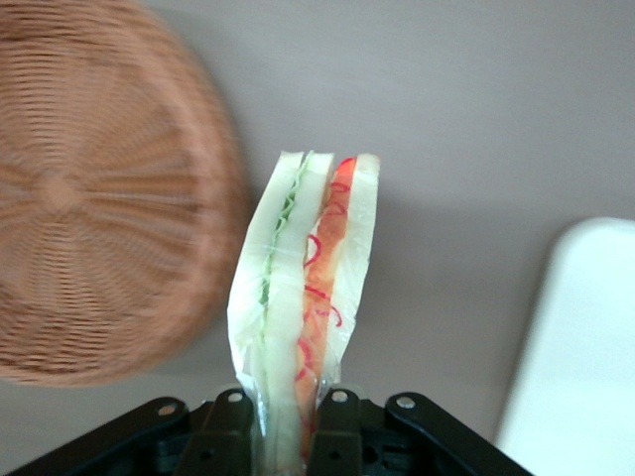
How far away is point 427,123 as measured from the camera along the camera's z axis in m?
0.27

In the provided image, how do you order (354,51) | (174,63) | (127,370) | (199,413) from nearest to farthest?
(199,413)
(174,63)
(354,51)
(127,370)

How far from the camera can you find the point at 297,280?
0.430 feet

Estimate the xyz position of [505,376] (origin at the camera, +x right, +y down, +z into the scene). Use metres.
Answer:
(0.155, 0.111, 0.319)

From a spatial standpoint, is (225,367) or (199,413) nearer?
(199,413)

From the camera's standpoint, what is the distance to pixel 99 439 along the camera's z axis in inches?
3.83

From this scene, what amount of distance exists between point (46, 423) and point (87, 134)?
0.28m

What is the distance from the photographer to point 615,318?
0.975 ft

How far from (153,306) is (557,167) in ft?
1.06

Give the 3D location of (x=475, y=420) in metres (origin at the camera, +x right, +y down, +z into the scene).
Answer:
(0.135, 0.154, 0.332)

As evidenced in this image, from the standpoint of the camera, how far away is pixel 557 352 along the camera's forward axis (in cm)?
30.7

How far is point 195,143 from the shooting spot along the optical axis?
10.58 inches

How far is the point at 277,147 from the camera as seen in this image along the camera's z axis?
28.4cm

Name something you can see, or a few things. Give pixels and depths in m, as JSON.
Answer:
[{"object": "brown wicker basket", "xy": [89, 198], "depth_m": 0.298}, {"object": "sandwich", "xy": [308, 288], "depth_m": 0.130}, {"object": "cream tray", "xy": [585, 368], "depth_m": 0.309}]

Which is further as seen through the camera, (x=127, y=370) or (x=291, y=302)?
(x=127, y=370)

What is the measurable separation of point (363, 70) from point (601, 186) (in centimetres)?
19.1

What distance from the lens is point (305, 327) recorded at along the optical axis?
4.92 inches

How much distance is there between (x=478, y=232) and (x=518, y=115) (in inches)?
3.42
